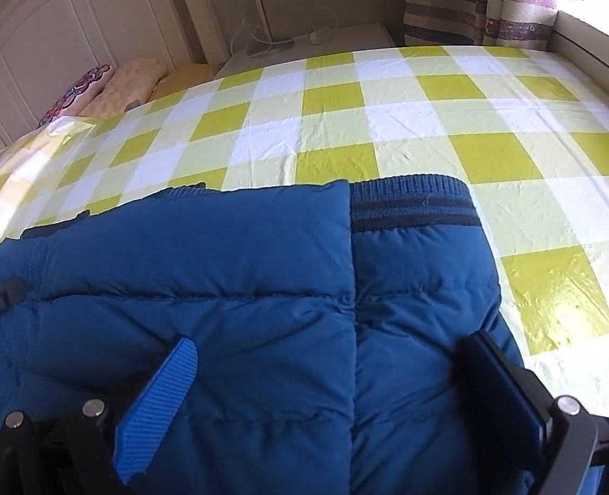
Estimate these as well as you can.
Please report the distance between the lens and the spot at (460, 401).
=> That's 9 centimeters.
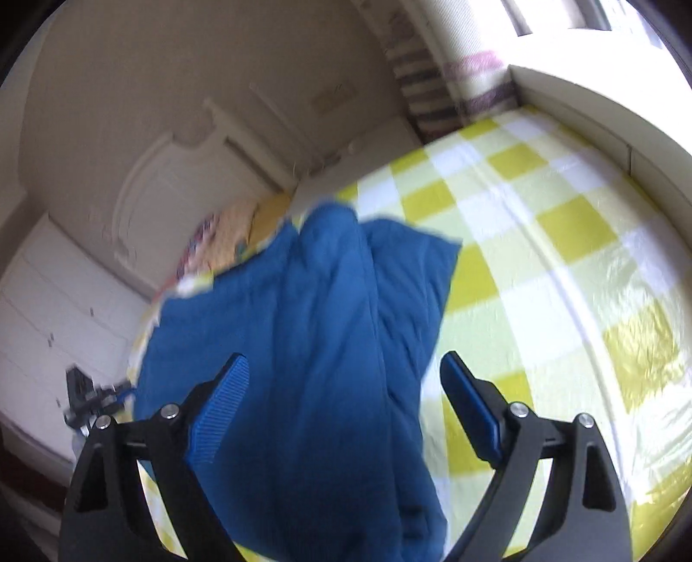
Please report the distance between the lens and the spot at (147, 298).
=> That's 174 centimeters.
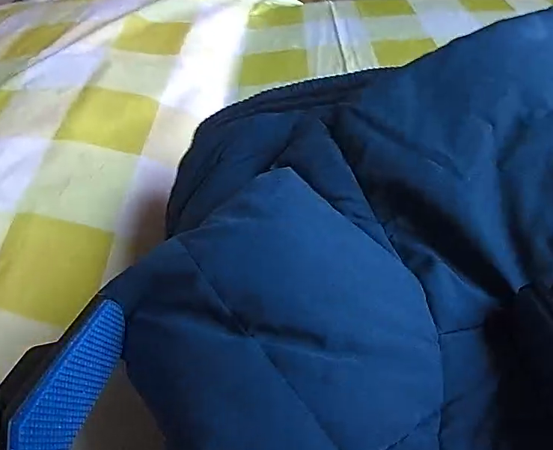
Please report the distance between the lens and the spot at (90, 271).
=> That's 19 centimeters.
